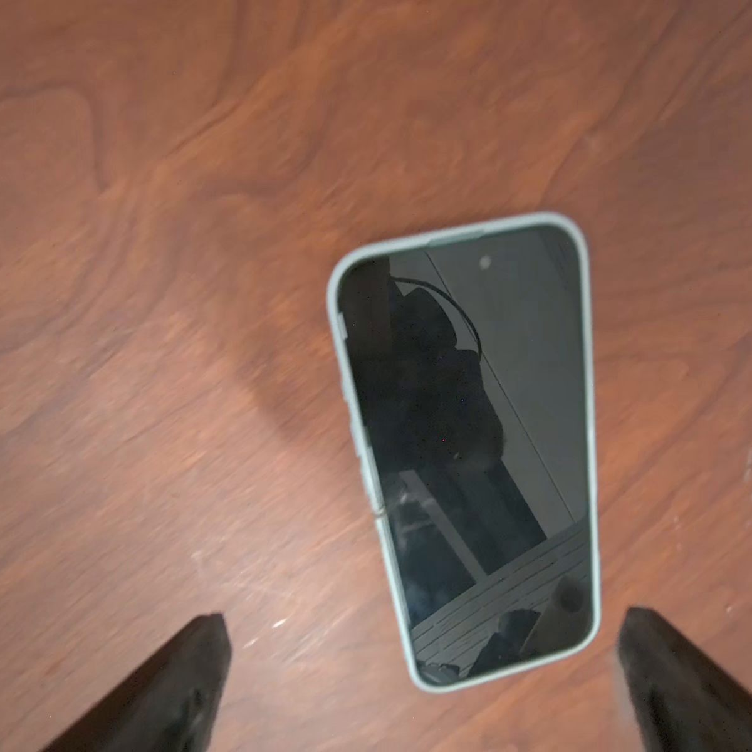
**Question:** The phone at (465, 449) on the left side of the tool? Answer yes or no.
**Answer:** no

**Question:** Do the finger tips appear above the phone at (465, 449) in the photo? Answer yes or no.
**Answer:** No.

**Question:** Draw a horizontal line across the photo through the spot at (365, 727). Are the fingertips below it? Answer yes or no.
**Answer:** No.

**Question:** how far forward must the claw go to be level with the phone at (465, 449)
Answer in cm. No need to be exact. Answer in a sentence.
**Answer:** I'd say 5 centimeters.

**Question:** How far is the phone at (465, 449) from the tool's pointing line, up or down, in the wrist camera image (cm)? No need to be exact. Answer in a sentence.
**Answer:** Moving 1 centimeter up aligns it.

